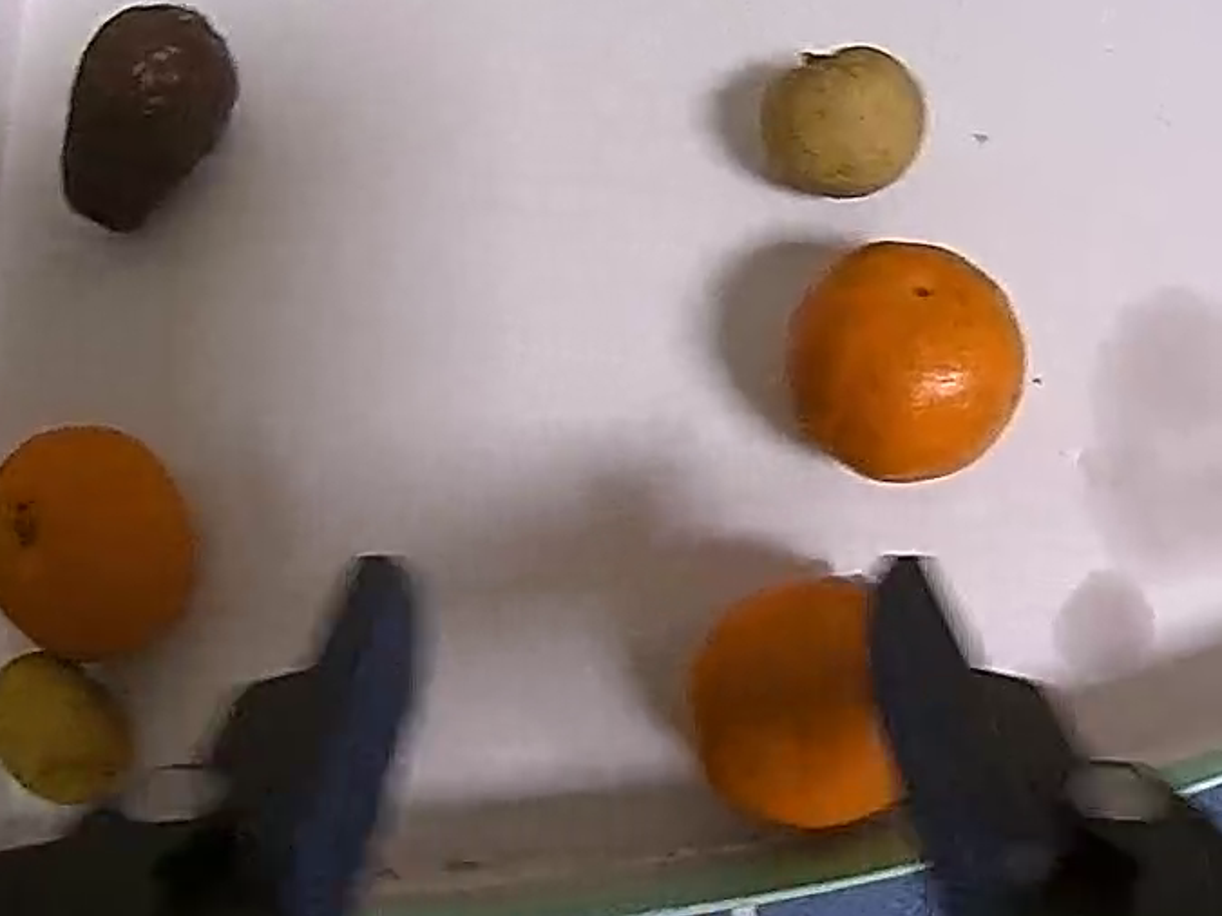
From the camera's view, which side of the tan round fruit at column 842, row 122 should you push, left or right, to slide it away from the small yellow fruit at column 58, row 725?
left

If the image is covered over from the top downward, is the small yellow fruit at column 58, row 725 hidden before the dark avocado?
no

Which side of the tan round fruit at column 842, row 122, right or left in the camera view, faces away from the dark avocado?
right

